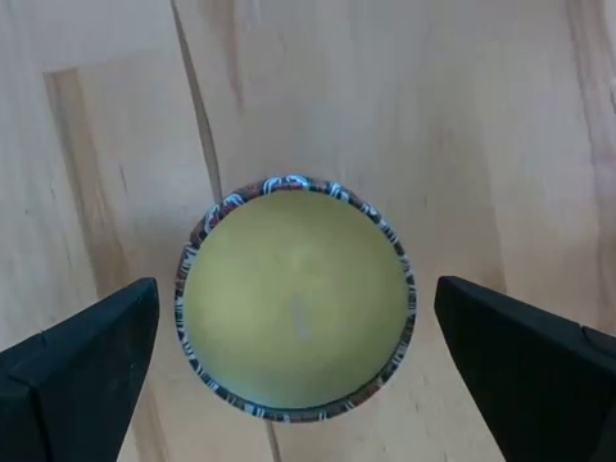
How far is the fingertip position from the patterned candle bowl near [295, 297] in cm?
0.4
